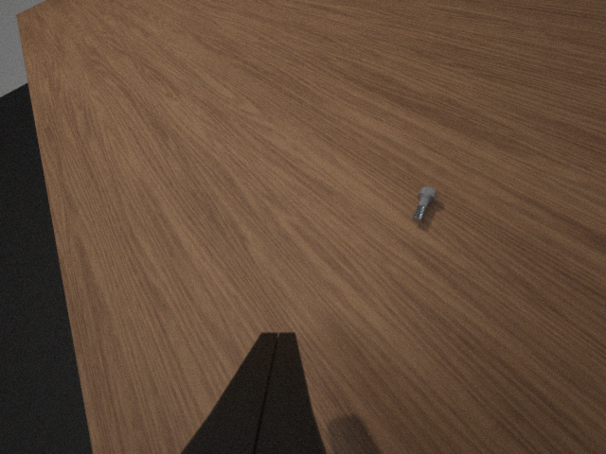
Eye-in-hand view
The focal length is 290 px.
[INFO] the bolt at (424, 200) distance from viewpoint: 7 inches.
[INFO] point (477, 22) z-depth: 12 inches.
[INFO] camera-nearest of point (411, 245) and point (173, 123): Point (411, 245).
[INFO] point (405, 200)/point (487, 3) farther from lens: Point (487, 3).
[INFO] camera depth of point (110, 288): 9 inches.
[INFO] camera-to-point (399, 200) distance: 8 inches.
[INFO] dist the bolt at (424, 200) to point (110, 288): 9 inches.
